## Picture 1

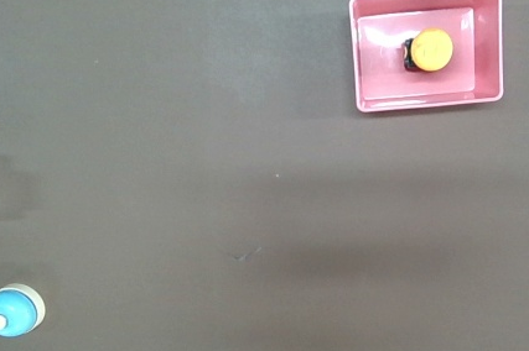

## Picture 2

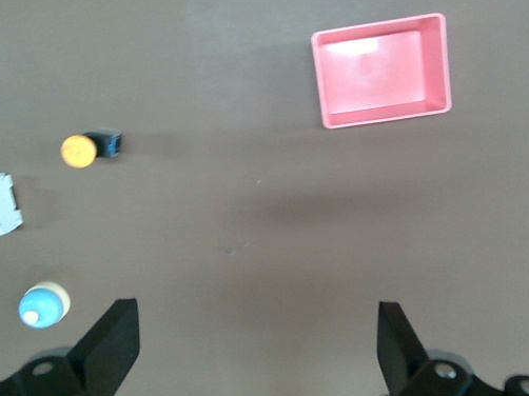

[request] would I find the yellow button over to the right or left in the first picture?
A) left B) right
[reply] B
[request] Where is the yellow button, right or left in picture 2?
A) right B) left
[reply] B
